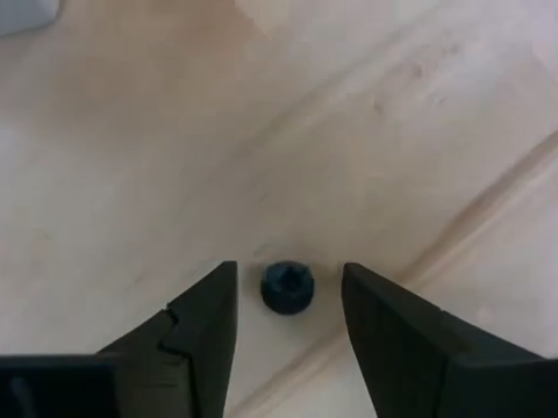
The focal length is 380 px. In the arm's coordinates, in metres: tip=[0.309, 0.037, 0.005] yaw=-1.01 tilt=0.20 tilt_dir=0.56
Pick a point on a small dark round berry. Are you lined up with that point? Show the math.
Small dark round berry: pixel (288, 283)
Where the gripper would land: (289, 269)
Offset right in the picture: about 0.000 m
Offset up in the picture: about -0.005 m
Picture right, in the arm's axes = (cos(yaw), sin(yaw)) = (cos(-1.01), sin(-1.01)) = (0.532, -0.847)
Picture up, in the arm's axes = (-sin(yaw), cos(yaw)) = (0.847, 0.532)
Move = offset right * picture right + offset up * picture up = 0.000 * (0.532, -0.847) + (-0.005) * (0.847, 0.532) = (-0.004, -0.003) m
Goal = tip + move = (0.309, 0.037) + (-0.004, -0.003) = (0.305, 0.034) m
Distance to move = sqrt((-0.004)^2 + (-0.003)^2) = 0.005 m
Lined up (within 0.02 m)? 0.005 < 0.02, so yes
